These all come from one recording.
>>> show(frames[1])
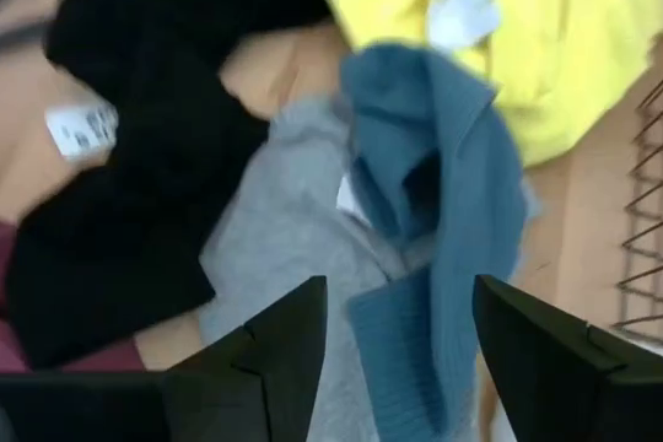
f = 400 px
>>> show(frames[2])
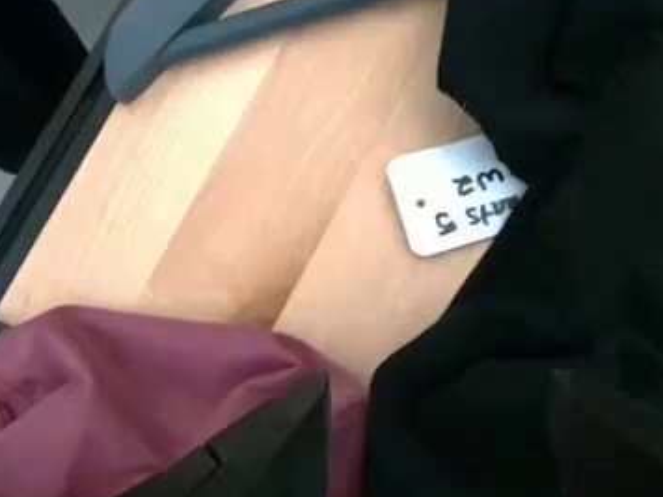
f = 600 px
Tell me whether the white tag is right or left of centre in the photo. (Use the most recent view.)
Right

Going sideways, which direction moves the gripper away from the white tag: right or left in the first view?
Right

